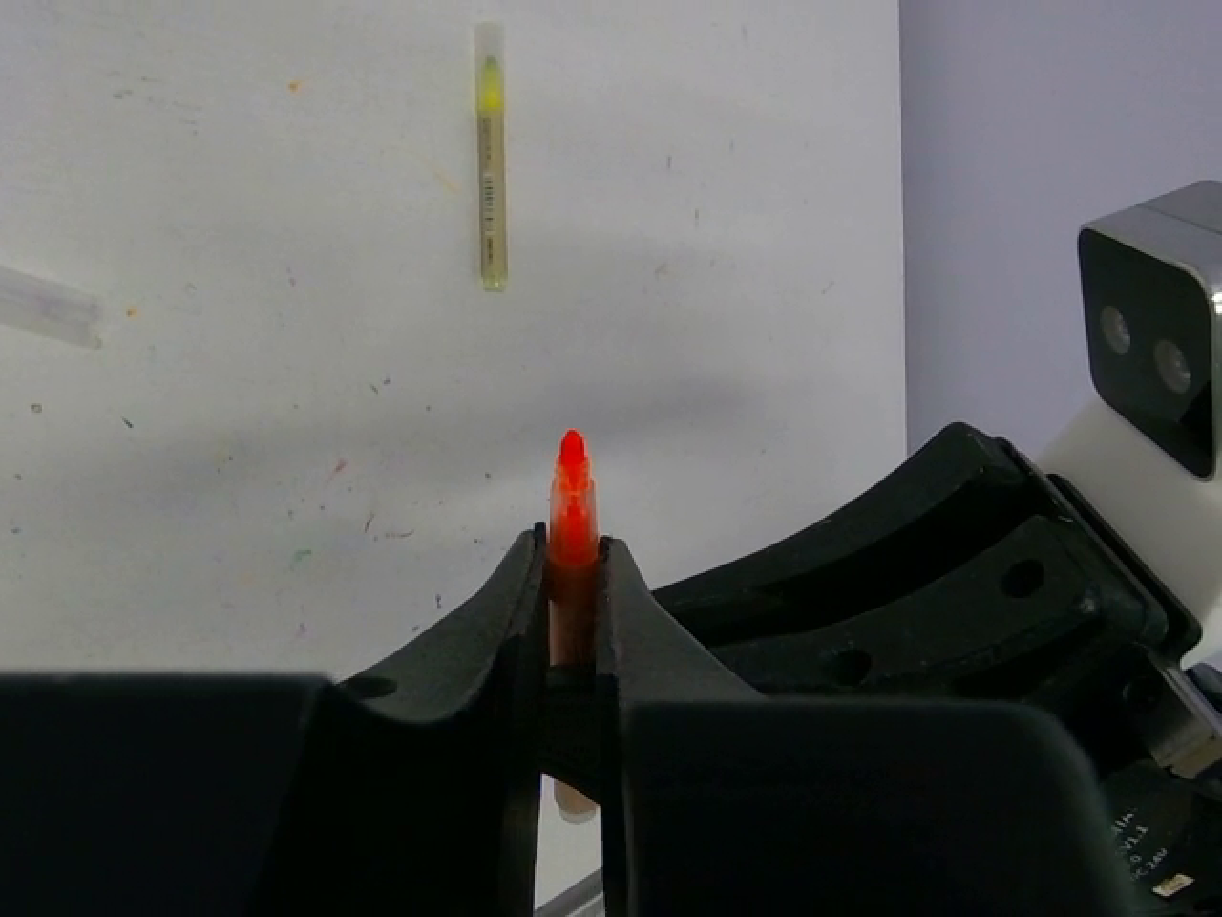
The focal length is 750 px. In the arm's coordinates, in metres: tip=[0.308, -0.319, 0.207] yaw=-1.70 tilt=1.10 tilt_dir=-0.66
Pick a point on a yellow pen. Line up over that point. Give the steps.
Yellow pen: pixel (489, 37)
Spot straight below the gripper: (245, 504)
Error right in the image ≈ 0.103 m
Error up in the image ≈ 0.217 m
Image right, in the arm's axes = (cos(yaw), sin(yaw)) = (cos(-1.70), sin(-1.70)) = (-0.129, -0.992)
Image up, in the arm's axes = (-sin(yaw), cos(yaw)) = (0.992, -0.129)
Move = error right × image right + error up × image up = 0.103 × (-0.129, -0.992) + 0.217 × (0.992, -0.129) = (0.202, -0.130) m
Goal = tip + move = (0.308, -0.319) + (0.202, -0.130) = (0.510, -0.449) m
Length of the move = √(0.202² + (-0.130)²) = 0.240 m
Lined up before moving (within 0.02 m)? 0.240 ≥ 0.02, so no
